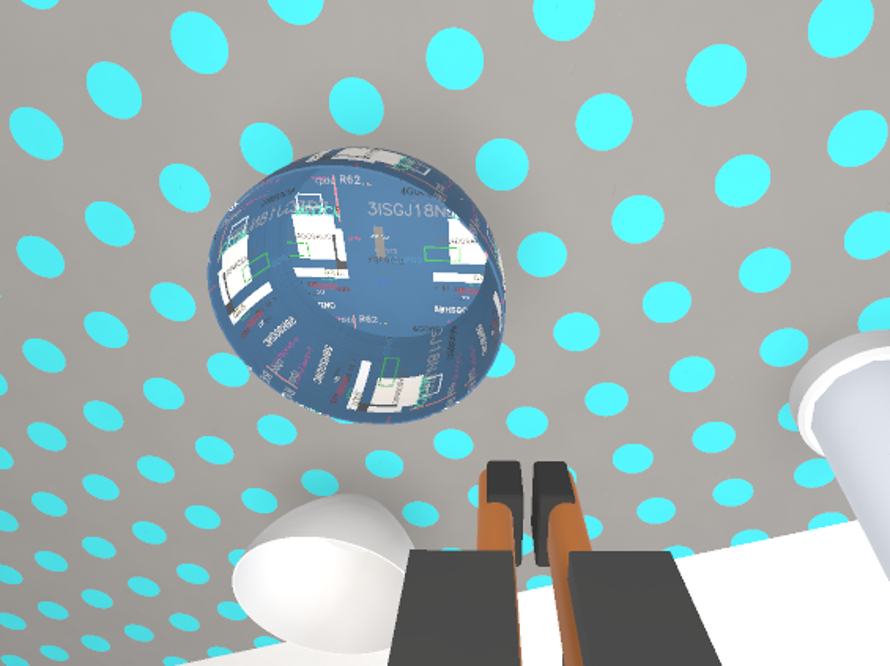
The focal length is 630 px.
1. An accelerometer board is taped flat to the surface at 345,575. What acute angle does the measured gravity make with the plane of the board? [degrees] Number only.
37
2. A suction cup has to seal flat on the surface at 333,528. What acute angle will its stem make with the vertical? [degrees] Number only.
81
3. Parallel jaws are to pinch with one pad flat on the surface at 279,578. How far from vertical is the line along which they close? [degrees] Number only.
64
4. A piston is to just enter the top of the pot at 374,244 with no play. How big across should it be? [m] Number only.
0.138
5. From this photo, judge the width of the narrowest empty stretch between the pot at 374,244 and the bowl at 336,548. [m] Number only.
0.099
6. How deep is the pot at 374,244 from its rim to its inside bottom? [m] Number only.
0.063
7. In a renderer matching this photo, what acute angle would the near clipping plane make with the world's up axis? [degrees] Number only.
56
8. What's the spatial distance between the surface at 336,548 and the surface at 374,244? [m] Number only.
0.268
